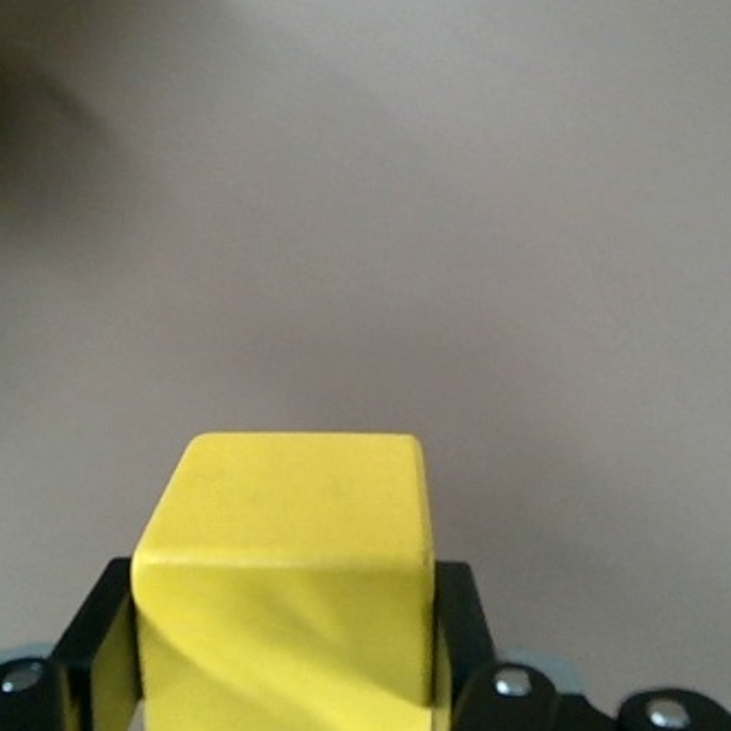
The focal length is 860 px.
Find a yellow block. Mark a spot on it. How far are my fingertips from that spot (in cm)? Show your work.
Where the fingertips would meet: at (295, 608), depth ≈ 16.4 cm
Yellow block: at (285, 613), depth ≈ 13.5 cm
Forward = object depth - fingertip depth = 13.5 - 16.4 = -2.9 cm
Right of the fingertips ≈ 0.0 cm
Down from the fingertips ≈ -1.0 cm
Straight-line distance = √(forward² + right² + down²) = √((-2.9)² + 0.0² + (-1.0)²) = 3.1 cm
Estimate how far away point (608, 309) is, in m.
0.40
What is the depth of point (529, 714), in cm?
10.8
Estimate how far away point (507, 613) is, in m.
0.43
